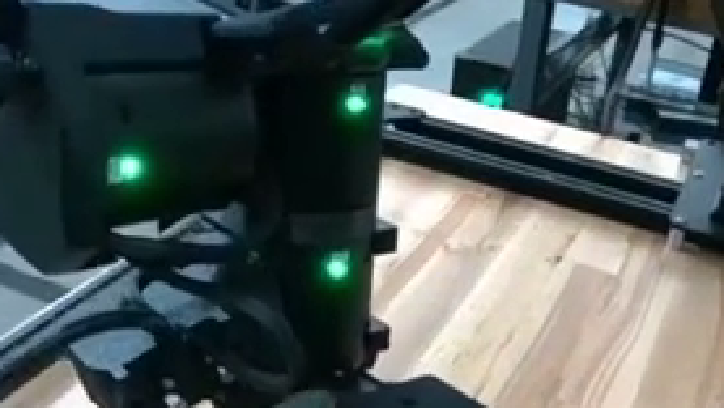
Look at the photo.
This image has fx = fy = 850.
depth of the spot at pixel column 158, row 17: 24.4 centimetres
depth at the spot at pixel column 35, row 98: 23.6 centimetres
greater camera distance (the spot at pixel column 552, row 343, the spot at pixel column 32, row 24): the spot at pixel column 552, row 343
farther item, the spot at pixel column 84, row 200 vs the spot at pixel column 659, row 255: the spot at pixel column 659, row 255
distance from camera to the spot at pixel column 108, row 79: 23.6 centimetres
